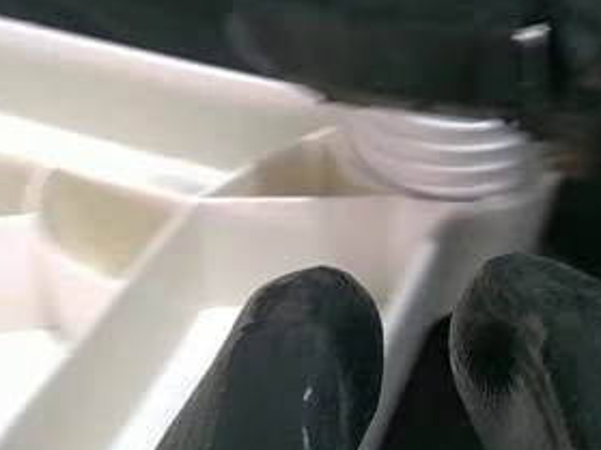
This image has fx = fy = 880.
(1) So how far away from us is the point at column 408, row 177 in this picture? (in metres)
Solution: 0.179
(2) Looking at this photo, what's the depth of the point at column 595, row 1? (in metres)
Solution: 0.144
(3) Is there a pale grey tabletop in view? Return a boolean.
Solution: false
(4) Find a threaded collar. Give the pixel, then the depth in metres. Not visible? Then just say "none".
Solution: column 449, row 153, 0.172 m
